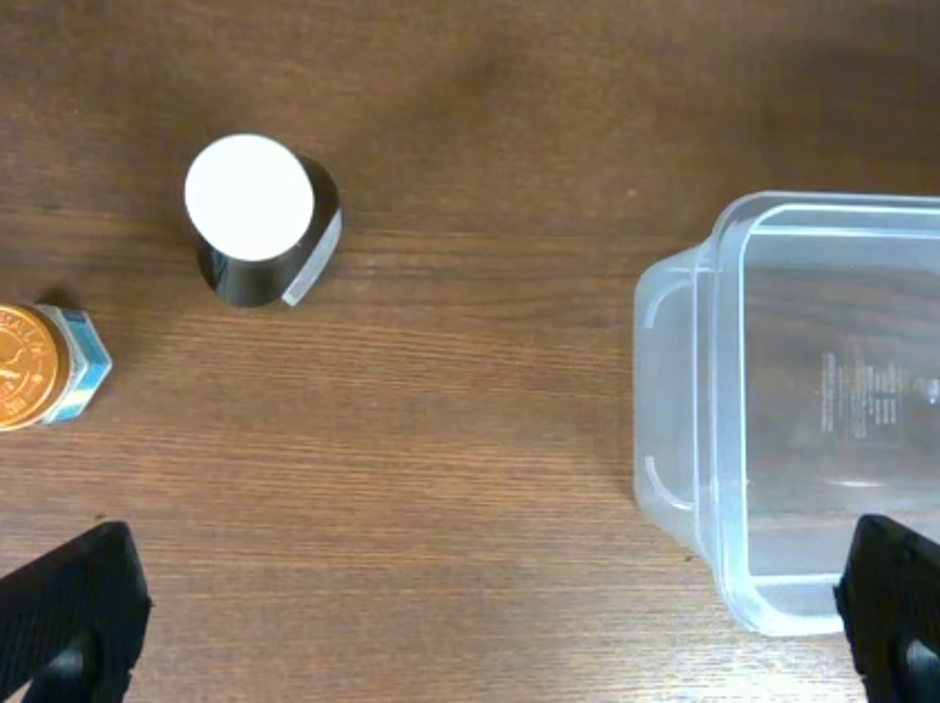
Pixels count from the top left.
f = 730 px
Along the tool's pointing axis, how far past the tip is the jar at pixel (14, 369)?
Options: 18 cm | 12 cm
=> 12 cm
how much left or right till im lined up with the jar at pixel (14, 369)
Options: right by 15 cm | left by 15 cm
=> left by 15 cm
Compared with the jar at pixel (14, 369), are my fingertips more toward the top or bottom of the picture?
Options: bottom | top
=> bottom
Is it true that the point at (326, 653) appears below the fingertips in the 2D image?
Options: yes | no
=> yes
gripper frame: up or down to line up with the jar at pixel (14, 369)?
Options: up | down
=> down
